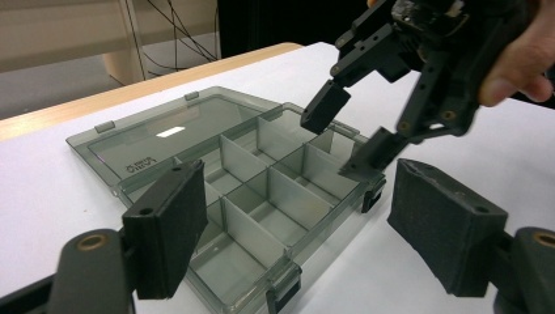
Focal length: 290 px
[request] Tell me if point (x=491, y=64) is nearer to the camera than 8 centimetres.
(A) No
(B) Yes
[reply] (A) No
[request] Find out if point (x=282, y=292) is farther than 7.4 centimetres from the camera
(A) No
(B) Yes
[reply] (B) Yes
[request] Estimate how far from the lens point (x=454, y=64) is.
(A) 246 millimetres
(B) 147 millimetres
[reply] (B) 147 millimetres
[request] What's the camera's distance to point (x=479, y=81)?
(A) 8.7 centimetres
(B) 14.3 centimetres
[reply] (B) 14.3 centimetres
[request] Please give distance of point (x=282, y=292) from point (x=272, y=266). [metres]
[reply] 0.019 metres
